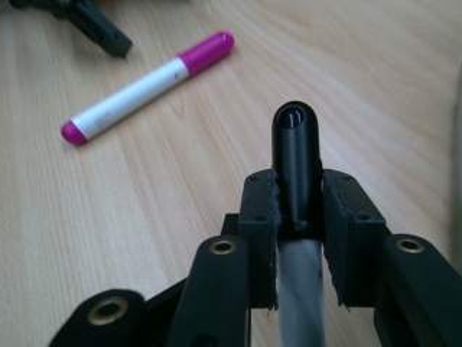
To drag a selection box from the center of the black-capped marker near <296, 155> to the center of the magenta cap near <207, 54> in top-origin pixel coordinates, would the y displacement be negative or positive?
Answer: negative
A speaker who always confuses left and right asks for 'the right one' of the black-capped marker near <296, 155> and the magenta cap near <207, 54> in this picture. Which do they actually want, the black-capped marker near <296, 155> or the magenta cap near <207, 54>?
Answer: the magenta cap
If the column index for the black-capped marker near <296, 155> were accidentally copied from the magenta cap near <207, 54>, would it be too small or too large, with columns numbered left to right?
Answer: too small
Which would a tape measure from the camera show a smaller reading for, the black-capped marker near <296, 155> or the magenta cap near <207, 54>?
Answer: the black-capped marker
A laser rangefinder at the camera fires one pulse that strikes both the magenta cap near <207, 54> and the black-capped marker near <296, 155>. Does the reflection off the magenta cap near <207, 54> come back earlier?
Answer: no
